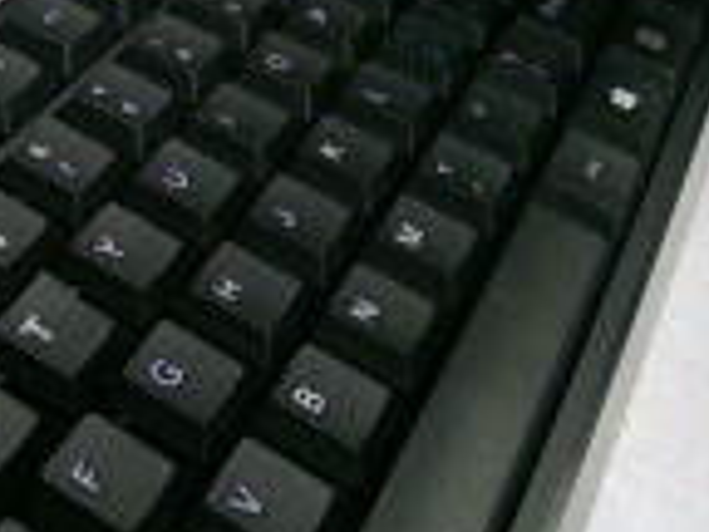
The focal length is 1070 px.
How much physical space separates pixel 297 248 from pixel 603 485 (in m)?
0.061

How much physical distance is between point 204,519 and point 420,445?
0.034m

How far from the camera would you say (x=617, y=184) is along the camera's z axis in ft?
0.678

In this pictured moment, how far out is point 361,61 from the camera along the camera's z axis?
0.218 m

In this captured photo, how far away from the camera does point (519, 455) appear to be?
0.164 meters

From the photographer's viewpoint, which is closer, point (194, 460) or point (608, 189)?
point (194, 460)

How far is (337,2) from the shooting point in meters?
0.219

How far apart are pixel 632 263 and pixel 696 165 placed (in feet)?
0.177

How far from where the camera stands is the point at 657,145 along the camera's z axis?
0.738 ft

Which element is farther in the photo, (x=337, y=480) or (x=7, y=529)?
(x=337, y=480)

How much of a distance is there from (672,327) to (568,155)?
1.43 inches

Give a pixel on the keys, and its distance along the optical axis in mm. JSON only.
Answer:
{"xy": [233, 283], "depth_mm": 167}

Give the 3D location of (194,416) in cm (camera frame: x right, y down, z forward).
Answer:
(-2.3, 2.1, 15.0)

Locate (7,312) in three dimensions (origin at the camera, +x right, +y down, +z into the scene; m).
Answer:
(-0.051, 0.007, 0.152)

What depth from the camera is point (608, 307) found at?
0.630 ft

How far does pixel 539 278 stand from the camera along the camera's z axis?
0.186m

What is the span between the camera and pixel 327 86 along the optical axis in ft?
0.673
